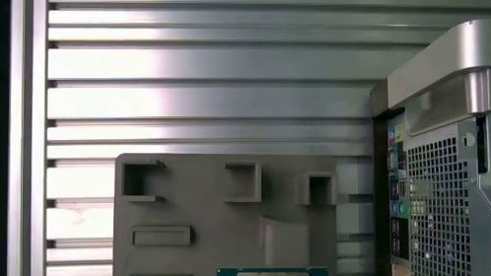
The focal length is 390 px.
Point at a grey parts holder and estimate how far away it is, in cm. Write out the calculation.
Pixel: (196, 214)
Opposite edges: (114, 260), (336, 263)
Size in pixels = √((336 − 114)² + (263 − 260)²) = 222 px
Real size ≈ 21.8 cm
Depth = focal length × real size ÷ size in pixels = 390 × 21.8 ÷ 222 = 38.3 cm
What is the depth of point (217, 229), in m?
0.38
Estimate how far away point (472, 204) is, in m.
0.25
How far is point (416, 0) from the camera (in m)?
0.41
